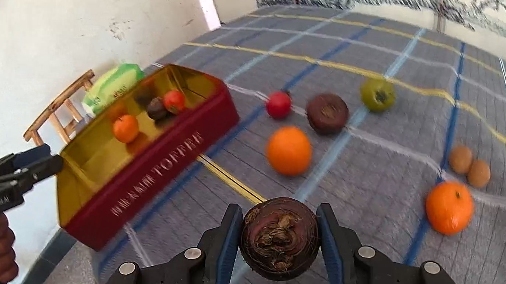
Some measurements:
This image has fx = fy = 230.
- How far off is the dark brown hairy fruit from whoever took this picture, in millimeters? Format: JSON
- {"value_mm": 93}
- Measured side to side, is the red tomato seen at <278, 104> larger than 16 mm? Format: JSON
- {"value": true}
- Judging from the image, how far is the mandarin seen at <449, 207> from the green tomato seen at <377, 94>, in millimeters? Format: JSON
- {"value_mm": 133}
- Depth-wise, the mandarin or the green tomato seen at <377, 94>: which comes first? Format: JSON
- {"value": "mandarin"}
